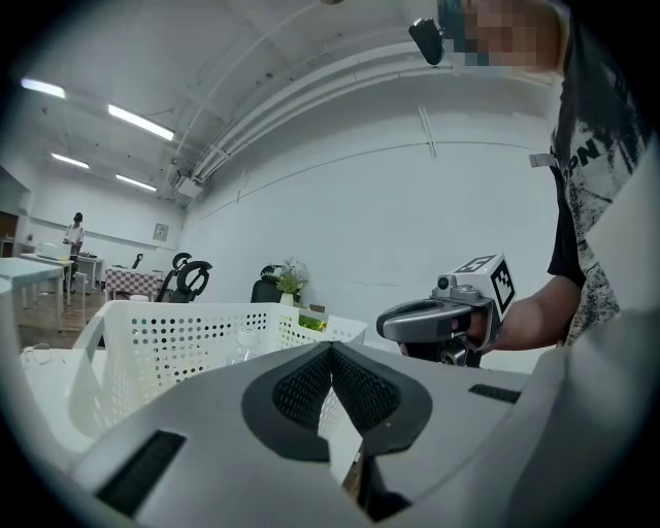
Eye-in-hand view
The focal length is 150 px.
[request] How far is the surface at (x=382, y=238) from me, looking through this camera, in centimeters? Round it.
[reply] About 101 centimeters
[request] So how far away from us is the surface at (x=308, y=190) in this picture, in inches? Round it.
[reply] About 55 inches
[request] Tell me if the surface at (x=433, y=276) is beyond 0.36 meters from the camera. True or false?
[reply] True
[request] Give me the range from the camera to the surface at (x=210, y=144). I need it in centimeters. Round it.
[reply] About 159 centimeters
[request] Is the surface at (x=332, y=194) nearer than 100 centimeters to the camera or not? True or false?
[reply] False
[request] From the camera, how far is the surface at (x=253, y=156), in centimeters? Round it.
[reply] About 220 centimeters
